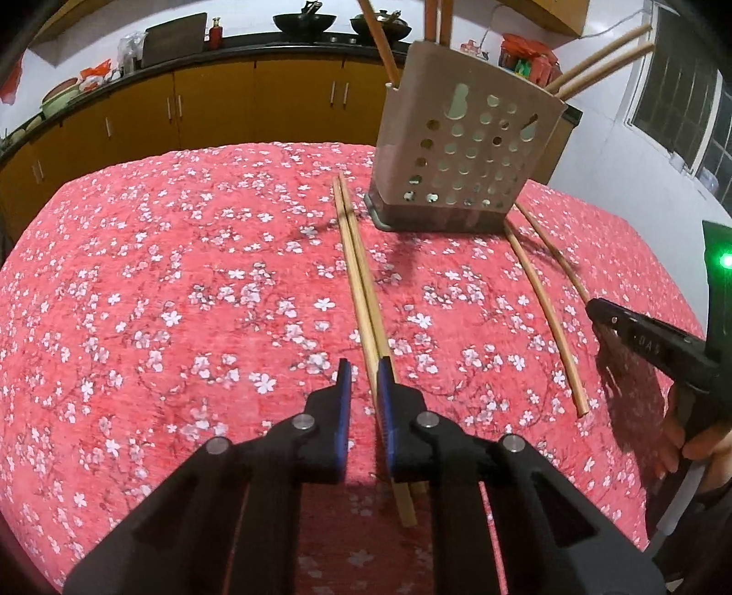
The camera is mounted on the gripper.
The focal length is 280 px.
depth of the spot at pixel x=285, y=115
102.7 cm
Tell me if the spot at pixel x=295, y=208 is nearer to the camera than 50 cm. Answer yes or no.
yes
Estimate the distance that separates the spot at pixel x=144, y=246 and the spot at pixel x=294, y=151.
19.7 cm
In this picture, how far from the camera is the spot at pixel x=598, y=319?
17.9 cm
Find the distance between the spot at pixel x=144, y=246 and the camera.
16.2 cm
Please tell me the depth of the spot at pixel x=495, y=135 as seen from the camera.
15.7 cm
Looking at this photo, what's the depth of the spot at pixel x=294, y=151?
28.2 cm
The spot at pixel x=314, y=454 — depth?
6.2 cm
